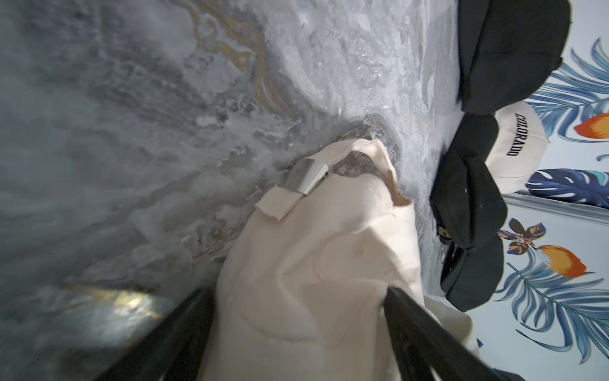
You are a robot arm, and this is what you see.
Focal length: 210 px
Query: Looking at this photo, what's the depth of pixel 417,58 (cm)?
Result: The depth is 19.9 cm.
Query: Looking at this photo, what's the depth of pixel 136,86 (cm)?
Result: The depth is 6.9 cm.
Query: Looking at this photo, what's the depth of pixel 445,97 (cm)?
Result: The depth is 27.3 cm.
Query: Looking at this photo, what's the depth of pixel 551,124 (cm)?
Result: The depth is 48.3 cm.
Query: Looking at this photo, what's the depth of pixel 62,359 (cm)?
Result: The depth is 6.9 cm.
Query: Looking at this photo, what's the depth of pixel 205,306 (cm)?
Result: The depth is 9.0 cm.
